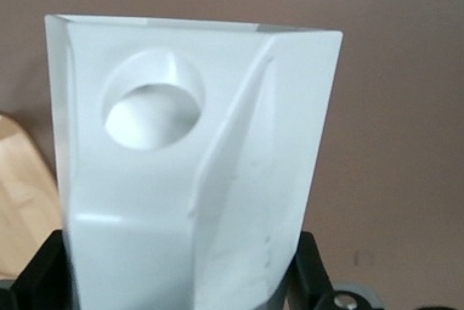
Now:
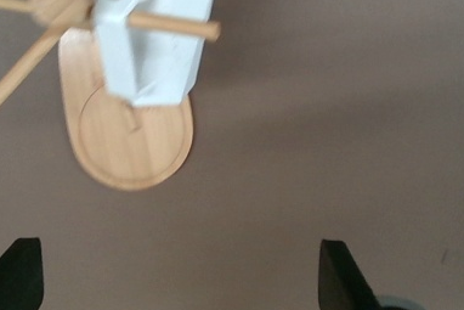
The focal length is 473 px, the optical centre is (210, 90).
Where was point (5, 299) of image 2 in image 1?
on the gripper
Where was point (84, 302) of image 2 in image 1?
out of view
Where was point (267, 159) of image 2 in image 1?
hidden
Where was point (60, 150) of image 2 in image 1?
out of view
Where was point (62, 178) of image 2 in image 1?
out of view
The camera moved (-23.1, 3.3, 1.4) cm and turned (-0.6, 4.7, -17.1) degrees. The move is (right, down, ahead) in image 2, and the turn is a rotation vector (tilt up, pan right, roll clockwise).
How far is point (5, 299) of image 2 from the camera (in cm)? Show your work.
Same point in image 1: it moves with the camera, so can't triangulate
Depth by eye: about 12.3 cm
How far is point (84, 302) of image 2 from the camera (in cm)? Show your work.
Same point in image 1: out of view, so can't triangulate
Depth by eye: about 55.6 cm
